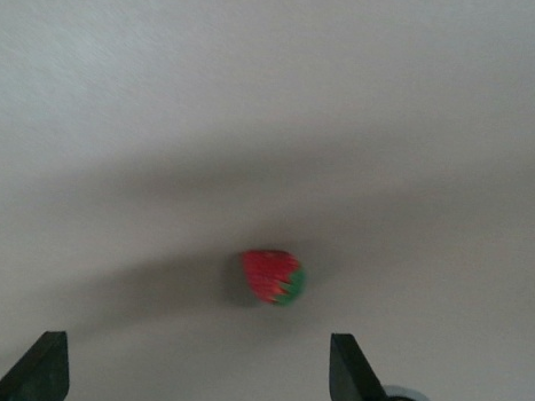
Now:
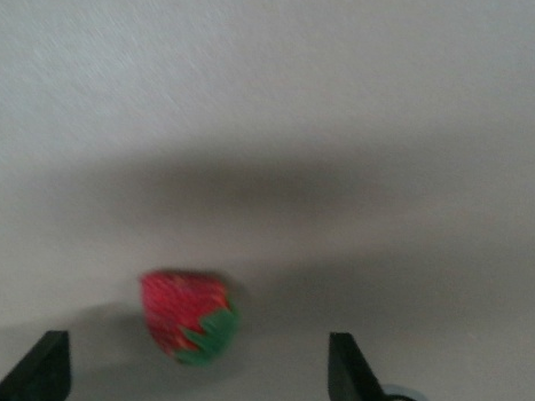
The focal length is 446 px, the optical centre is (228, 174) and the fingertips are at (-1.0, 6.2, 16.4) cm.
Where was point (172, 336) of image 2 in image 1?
[269, 287]
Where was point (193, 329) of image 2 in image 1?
[284, 281]
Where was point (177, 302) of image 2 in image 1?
[271, 267]
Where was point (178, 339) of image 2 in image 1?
[274, 289]
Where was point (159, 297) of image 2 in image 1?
[258, 264]
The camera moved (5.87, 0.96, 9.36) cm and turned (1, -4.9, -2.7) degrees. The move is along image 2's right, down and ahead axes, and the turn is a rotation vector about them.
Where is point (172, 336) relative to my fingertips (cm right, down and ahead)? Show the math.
Match in image 1: (269, 287)
Lens distortion: small
Without the rotation = (269, 287) rotated by (-1, 4.9, 2.7) degrees = (302, 299)
Parallax in x = 302 - 172 = 130 px
Pixels from centre = 302 - 228 = 74 px
Depth = (focal length * move right - pixels from centre * move ahead) / parallax = (446 * 5.87 - 74 * 9.36) / 130 = (2618.02 - 692.64) / 130 = 1925.38 / 130 = 14.8 cm
Right of the camera = (x - centre x) * depth / focal length = (172 - 228) * 14.8 / 446 = -1.9 cm
Down from the camera = (y - centre y) * depth / focal length = (336 - 174) * 14.8 / 446 = 5.4 cm
From the fingertips = (right, down, depth) - fingertips = (-1.9, 5.4, 14.8) - (-1.0, 6.2, 16.4) = (-0.9, -0.8, -1.6) cm
If I closed now, would that point be between the fingertips? yes
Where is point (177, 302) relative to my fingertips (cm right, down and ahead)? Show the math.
Match in image 1: (271, 267)
Lens distortion: small
Without the rotation = (271, 267) rotated by (-1, 4.9, 2.7) degrees = (305, 279)
Parallax in x = 305 - 177 = 128 px
Pixels from centre = 305 - 228 = 77 px
Depth = (focal length * move right - pixels from centre * move ahead) / parallax = (446 * 5.87 - 77 * 9.36) / 128 = (2618.02 - 720.72) / 128 = 1897.3 / 128 = 14.8 cm
Right of the camera = (x - centre x) * depth / focal length = (177 - 228) * 14.8 / 446 = -1.7 cm
Down from the camera = (y - centre y) * depth / focal length = (302 - 174) * 14.8 / 446 = 4.2 cm
From the fingertips = (right, down, depth) - fingertips = (-1.7, 4.2, 14.8) - (-1.0, 6.2, 16.4) = (-0.7, -2.0, -1.6) cm
If I closed now, would that point be between the fingertips? no
